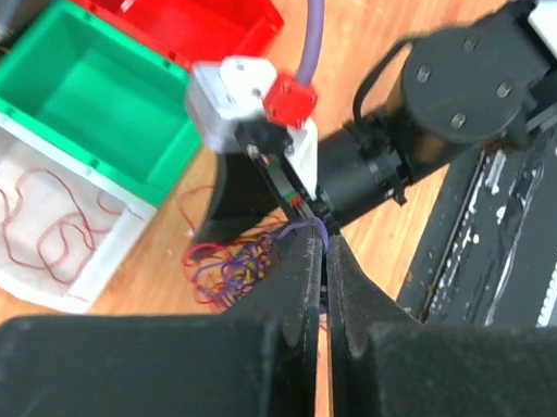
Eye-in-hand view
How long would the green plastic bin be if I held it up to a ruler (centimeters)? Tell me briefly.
Around 18.7 cm long.
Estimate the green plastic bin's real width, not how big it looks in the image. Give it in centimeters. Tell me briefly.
roughly 11.9 cm
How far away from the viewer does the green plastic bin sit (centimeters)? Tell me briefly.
50.2 cm or so.
